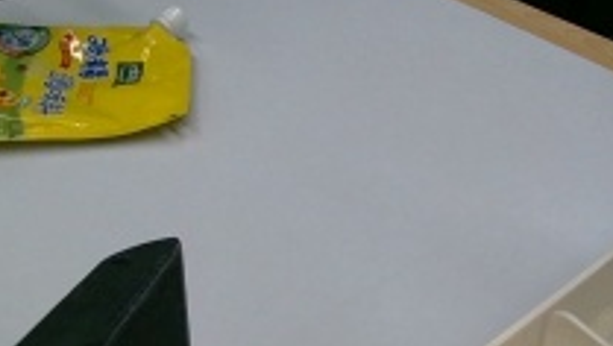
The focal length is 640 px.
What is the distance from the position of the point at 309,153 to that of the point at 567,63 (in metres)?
0.217

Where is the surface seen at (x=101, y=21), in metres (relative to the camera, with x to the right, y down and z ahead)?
(-0.167, -0.123, 0.549)

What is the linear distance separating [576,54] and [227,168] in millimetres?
282

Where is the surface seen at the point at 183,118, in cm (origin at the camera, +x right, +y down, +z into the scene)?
(-8.0, -3.5, 43.4)

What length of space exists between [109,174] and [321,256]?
0.145 m

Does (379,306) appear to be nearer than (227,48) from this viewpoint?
Yes

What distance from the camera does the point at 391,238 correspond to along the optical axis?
0.339m

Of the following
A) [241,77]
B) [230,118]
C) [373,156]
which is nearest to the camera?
[373,156]

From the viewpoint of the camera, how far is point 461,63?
477 mm

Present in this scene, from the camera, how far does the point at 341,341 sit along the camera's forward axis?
0.289 meters

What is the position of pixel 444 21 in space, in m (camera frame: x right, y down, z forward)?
(0.114, -0.123, 0.527)

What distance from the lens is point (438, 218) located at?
349 mm

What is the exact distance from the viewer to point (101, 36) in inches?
19.82

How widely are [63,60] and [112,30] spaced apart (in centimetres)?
4.8

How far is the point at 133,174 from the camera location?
1.285 ft

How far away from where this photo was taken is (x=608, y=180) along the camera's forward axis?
0.366 meters

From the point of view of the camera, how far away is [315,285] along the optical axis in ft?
1.037

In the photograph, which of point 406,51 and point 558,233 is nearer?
point 558,233

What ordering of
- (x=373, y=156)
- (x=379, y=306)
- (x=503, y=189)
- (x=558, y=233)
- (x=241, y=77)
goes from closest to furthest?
(x=379, y=306) < (x=558, y=233) < (x=503, y=189) < (x=373, y=156) < (x=241, y=77)

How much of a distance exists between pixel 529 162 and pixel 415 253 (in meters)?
0.107

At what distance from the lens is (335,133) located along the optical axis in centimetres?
41.5

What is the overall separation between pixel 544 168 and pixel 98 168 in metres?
0.269

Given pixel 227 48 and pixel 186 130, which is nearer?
pixel 186 130
